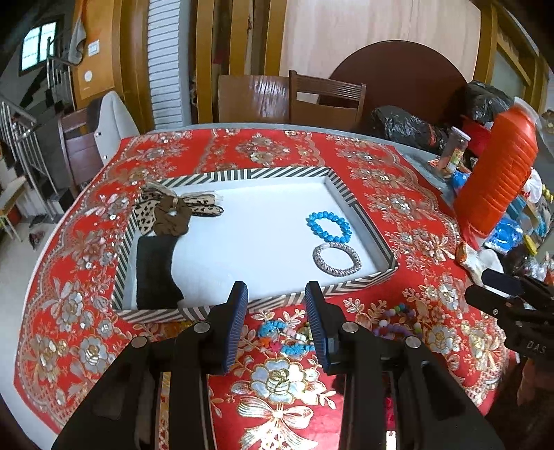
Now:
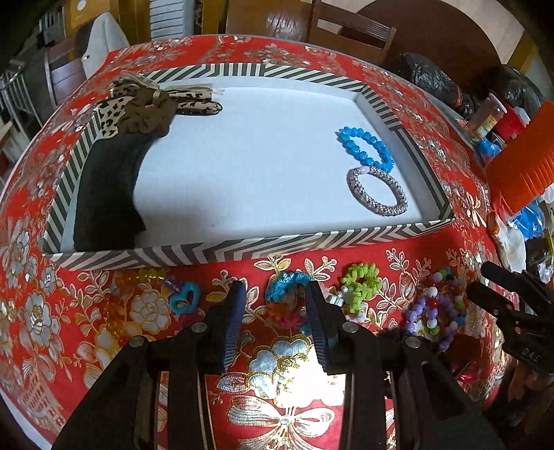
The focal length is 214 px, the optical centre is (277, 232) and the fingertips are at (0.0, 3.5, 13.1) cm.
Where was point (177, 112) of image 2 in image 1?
[192, 214]
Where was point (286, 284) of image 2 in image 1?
[271, 328]
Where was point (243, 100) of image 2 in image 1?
[237, 200]
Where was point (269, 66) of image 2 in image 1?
[253, 170]
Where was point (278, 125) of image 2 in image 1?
[264, 220]
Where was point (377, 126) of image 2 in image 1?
[340, 204]
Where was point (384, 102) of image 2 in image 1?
[346, 181]
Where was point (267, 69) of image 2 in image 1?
[253, 173]
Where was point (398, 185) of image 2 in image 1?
[353, 251]
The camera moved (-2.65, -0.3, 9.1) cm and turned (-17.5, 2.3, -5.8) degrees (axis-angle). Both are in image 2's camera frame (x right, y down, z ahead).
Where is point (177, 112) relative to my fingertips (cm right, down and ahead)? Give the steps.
Match in image 1: (192, 214)
Lens distortion: too large to triangulate
Estimated depth ≈ 18.2 cm
Right of the camera ≈ -10.6 cm
Down from the camera ≈ -12.8 cm
Offset = (right, down, depth) - fingertips = (-10.6, -12.8, 18.2) - (0.0, 3.5, 13.1) = (-10.6, -16.3, 5.1) cm
Between the fingers? no
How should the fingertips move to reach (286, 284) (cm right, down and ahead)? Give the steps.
Match in image 1: (271, 328)
Lens distortion: small
With the camera's turn undone = (271, 328) rotated by (17.5, -2.3, 5.8) degrees = (257, 256)
Shift in x = 257 - 286 = -29 px
Pixels from centre = 257 - 277 = -20 px
Depth = (focal length · move right - pixels from centre · move ahead) / shift = (214 · (-2.65) - (-20) · 9.1) / (-29) = (-567.1 - (-182)) / (-29) = -385.1 / (-29) = 13.3 cm
Right of the camera = (x - centre x) · depth / focal length = (286 - 277) · 13.3 / 214 = 0.6 cm
Down from the camera = (y - centre y) · depth / focal length = (284 - 232) · 13.3 / 214 = 3.2 cm
Offset = (right, down, depth) - fingertips = (0.6, 3.2, 13.3) - (0.0, 3.5, 13.1) = (0.6, -0.3, 0.2) cm
Between the fingers? yes
